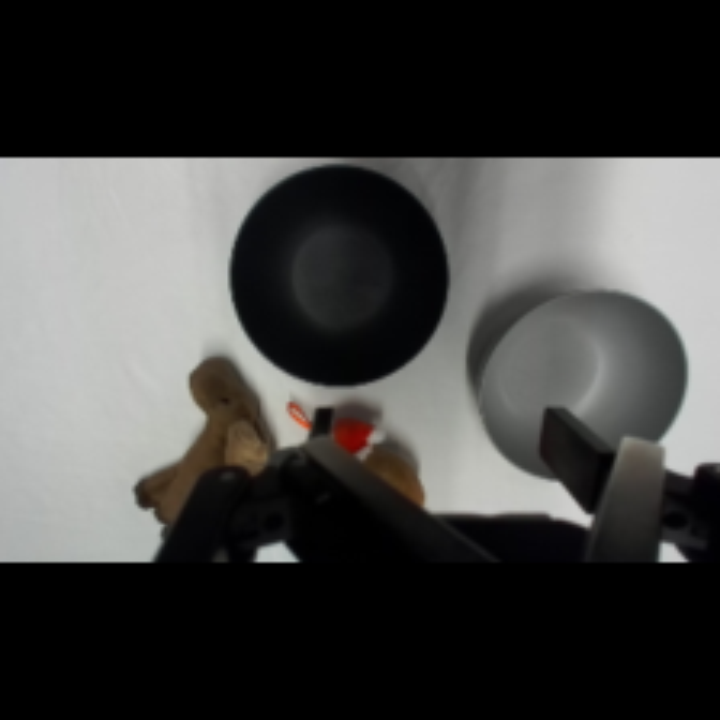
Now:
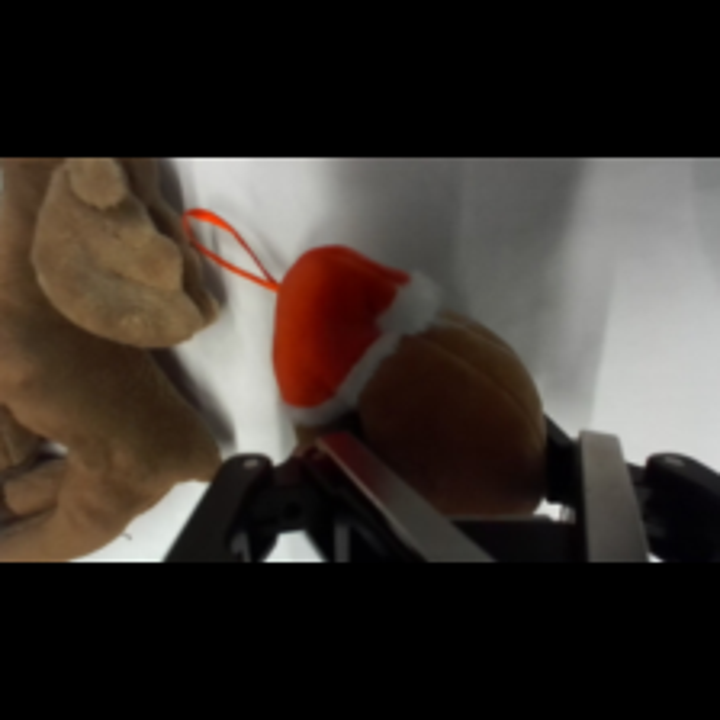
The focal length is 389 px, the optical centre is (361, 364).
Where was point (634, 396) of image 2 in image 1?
[449, 488]
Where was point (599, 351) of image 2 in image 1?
[432, 470]
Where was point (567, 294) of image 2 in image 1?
[417, 448]
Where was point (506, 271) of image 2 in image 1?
[392, 439]
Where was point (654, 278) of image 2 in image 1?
[451, 443]
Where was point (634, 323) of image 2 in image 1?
[445, 459]
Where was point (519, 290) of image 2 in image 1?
[397, 446]
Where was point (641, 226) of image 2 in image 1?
[443, 424]
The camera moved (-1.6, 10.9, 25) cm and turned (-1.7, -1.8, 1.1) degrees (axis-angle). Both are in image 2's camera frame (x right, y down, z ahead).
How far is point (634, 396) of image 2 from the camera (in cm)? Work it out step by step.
Same point in image 1: (449, 488)
Lens distortion: small
With the camera's turn undone = (449, 488) rotated by (1.7, 1.8, -1.1) degrees = (463, 474)
Shift in x = 463 - 634 = -171 px
Pixels from centre = 463 - 361 = 102 px
Depth = (focal length * move right - pixels from centre * move ahead) / shift = (389 * (-1.6) - 102 * 25) / (-171) = (-622.4 - 2550) / (-171) = -3172.4 / (-171) = 18.6 cm
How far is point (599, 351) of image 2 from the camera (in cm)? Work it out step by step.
Same point in image 1: (432, 470)
Lens distortion: small
With the camera's turn undone = (432, 470) rotated by (1.7, 1.8, -1.1) degrees = (446, 457)
Shift in x = 446 - 599 = -153 px
Pixels from centre = 446 - 361 = 85 px
Depth = (focal length * move right - pixels from centre * move ahead) / shift = (389 * (-1.6) - 85 * 25) / (-153) = (-622.4 - 2125) / (-153) = -2747.4 / (-153) = 18.0 cm
